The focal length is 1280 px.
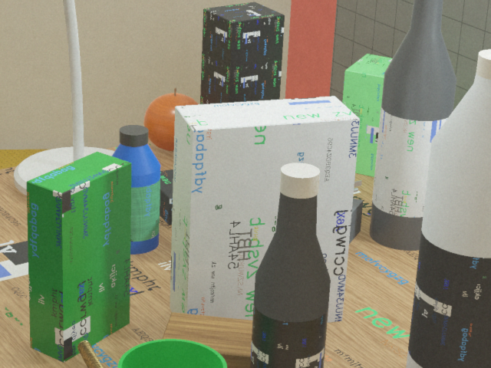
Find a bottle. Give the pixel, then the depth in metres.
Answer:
[292,280], 0.986 metres

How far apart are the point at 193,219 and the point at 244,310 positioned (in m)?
0.112

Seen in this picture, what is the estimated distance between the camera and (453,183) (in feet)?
3.320

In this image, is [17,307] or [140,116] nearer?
[17,307]

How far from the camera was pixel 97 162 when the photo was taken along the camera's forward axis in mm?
1140

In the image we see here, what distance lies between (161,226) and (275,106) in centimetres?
29.4

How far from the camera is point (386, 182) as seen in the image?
4.479 ft

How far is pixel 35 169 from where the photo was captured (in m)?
1.494

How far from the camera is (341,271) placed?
1.211 m

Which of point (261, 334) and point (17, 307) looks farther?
point (17, 307)

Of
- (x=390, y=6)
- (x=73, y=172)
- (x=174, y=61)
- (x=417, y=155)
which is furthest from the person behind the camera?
(x=174, y=61)

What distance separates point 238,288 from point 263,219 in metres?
0.072

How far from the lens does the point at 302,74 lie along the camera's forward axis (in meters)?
2.705

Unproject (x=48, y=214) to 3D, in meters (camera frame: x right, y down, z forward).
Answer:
(-0.168, 0.026, 1.092)

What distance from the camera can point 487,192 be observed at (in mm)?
1002

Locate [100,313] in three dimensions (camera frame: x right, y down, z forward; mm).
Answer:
(-133, 119, 1166)

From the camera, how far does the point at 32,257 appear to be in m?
1.122

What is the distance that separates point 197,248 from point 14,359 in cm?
19.1
